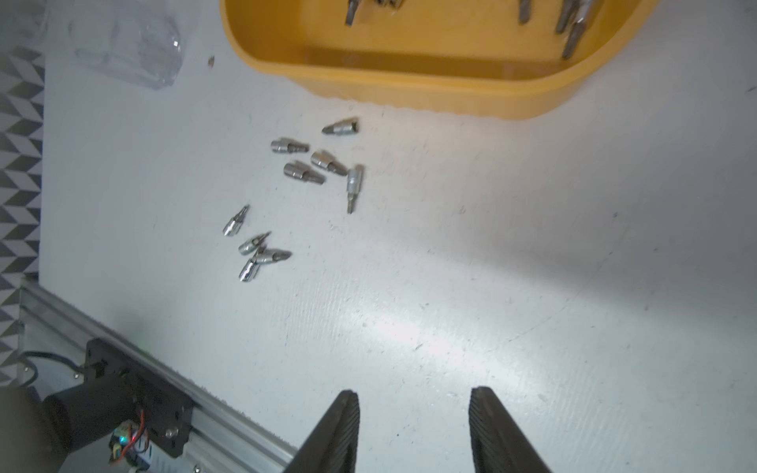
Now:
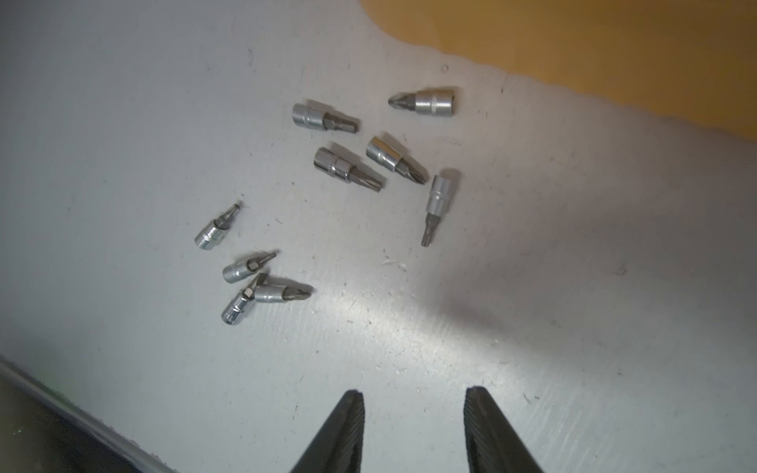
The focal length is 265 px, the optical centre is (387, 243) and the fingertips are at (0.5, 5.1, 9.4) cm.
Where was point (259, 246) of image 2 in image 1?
[260, 230]
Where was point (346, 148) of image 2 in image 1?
[303, 162]
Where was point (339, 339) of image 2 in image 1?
[309, 284]
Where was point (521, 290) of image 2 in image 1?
[408, 233]
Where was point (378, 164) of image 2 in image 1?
[319, 168]
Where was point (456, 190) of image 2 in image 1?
[364, 177]
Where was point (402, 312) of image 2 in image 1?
[343, 259]
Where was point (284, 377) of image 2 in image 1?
[279, 316]
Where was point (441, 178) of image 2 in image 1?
[354, 170]
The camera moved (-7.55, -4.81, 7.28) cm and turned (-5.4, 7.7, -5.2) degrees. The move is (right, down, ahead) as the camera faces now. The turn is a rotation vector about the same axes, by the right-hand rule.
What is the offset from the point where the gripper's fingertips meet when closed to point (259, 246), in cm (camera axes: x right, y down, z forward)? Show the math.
Same point in image 1: (260, 230)
Lens distortion: small
Without the rotation = (260, 230) rotated by (5.4, -7.7, 5.2) degrees = (214, 188)
Shift in y = 188 - 246 = -58 px
Pixels from centre = 188 - 243 = -55 px
Depth = (focal length * move down - pixels from centre * move ahead) / shift = (265 * (-4.81) - (-55) * 7.28) / (-58) = (-1274.65 - (-400.4)) / (-58) = -874.25 / (-58) = 15.1 cm
Right of the camera = (x - centre x) * depth / focal length = (259 - 387) * 15.1 / 265 = -7.3 cm
Down from the camera = (y - centre y) * depth / focal length = (246 - 243) * 15.1 / 265 = 0.2 cm
From the fingertips = (right, down, depth) - fingertips = (-7.3, 0.2, 15.1) - (0.5, 5.1, 9.4) = (-7.8, -4.9, 5.7) cm
Is that point where the fingertips would close? no
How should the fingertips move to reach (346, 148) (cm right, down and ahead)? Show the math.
Same point in image 1: (303, 162)
Lens distortion: small
Without the rotation = (303, 162) rotated by (5.4, -7.7, 5.2) degrees = (268, 119)
Shift in x = 268 - 346 = -78 px
Pixels from centre = 268 - 387 = -119 px
Depth = (focal length * move right - pixels from centre * move ahead) / shift = (265 * (-7.55) - (-119) * 7.28) / (-78) = (-2000.75 - (-866.32)) / (-78) = -1134.43 / (-78) = 14.5 cm
Right of the camera ≈ -2.2 cm
Down from the camera ≈ -4.9 cm
From the fingertips = (right, down, depth) - fingertips = (-2.2, -4.9, 14.5) - (0.5, 5.1, 9.4) = (-2.7, -10.0, 5.1) cm
Is that point where the fingertips would close? no
